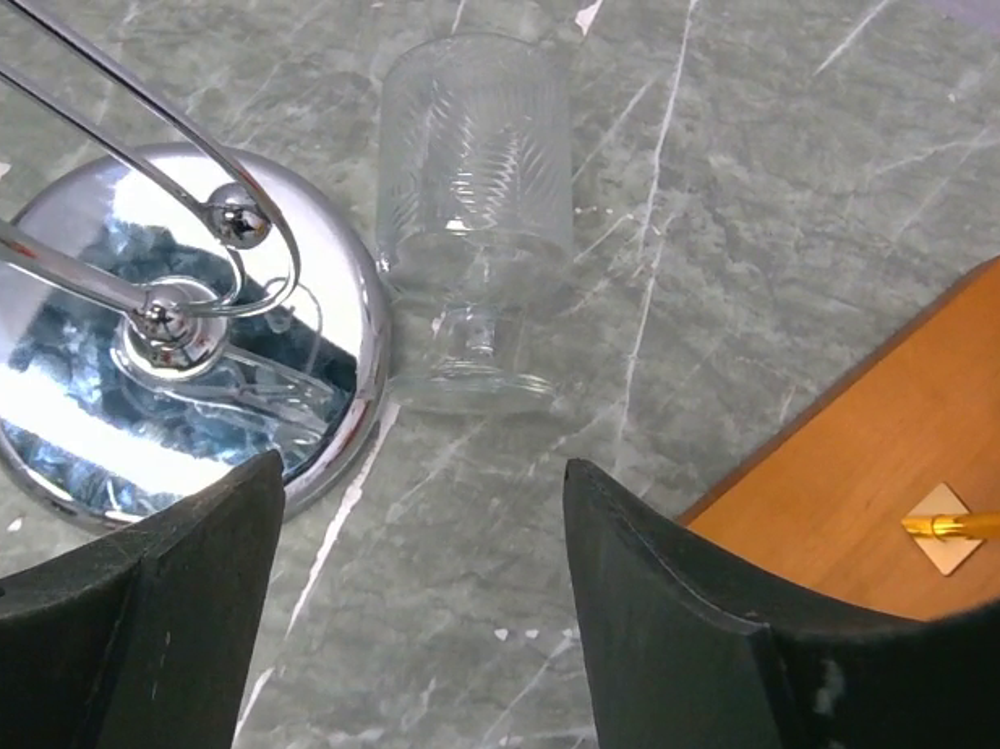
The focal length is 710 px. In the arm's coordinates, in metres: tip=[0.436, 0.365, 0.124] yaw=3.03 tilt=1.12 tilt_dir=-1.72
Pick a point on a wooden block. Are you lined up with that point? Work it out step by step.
Wooden block: pixel (974, 409)
Where the gripper would land if it went straight down: (410, 512)
Error right in the picture ≈ 0.214 m
Error up in the picture ≈ 0.037 m
Picture right, in the arm's axes = (cos(yaw), sin(yaw)) = (cos(3.03), sin(3.03)) = (-0.994, 0.111)
Picture up, in the arm's axes = (-sin(yaw), cos(yaw)) = (-0.111, -0.994)
Move = error right × picture right + error up × picture up = 0.214 × (-0.994, 0.111) + 0.037 × (-0.111, -0.994) = (-0.217, -0.013) m
New position = tip + move = (0.436, 0.365) + (-0.217, -0.013) = (0.219, 0.352) m
Distance to move = √((-0.217)² + (-0.013)²) = 0.217 m
Lined up (within 0.02 m)? 0.217 ≥ 0.02, so no
